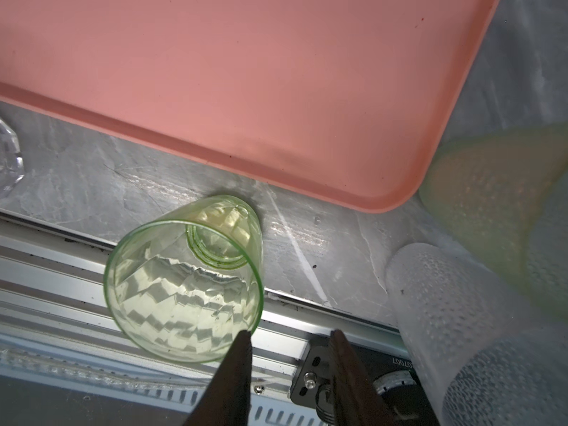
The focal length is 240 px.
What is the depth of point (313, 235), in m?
0.191
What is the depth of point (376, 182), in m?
0.177
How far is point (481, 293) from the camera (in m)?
0.120
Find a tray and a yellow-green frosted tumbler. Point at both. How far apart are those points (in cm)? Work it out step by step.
Tray: pixel (257, 93), depth: about 15.9 cm
Yellow-green frosted tumbler: pixel (537, 220), depth: about 8.4 cm
Offset across the image: about 13.4 cm
Depth offset = 15.9 - 8.4 = 7.5 cm
Distance = sqrt(offset across the image^2 + depth offset^2) = sqrt(13.4^2 + 7.5^2) = 15.4 cm
